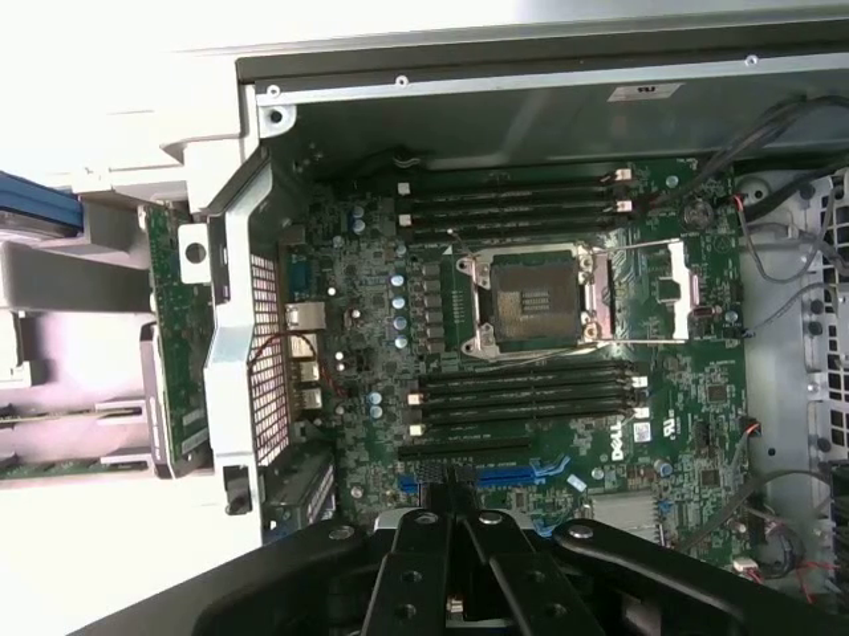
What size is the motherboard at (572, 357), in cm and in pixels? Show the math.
Actual span ~ 29.9 cm
Endpoints: (299, 371), (741, 349)
Span in pixels = sqrt((741 - 299)**2 + (371 - 349)**2) = 443 px
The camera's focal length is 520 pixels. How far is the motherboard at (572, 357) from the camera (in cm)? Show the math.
Depth = focal length * actual span / span in pixels = 520 * 29.9 / 443 = 35.1 cm
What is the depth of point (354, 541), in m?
0.10
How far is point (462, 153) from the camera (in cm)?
32.5
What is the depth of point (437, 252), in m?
0.35
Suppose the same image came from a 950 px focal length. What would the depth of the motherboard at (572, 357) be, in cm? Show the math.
Depth = focal length * actual span / span in pixels = 950 * 29.9 / 443 = 64.1 cm
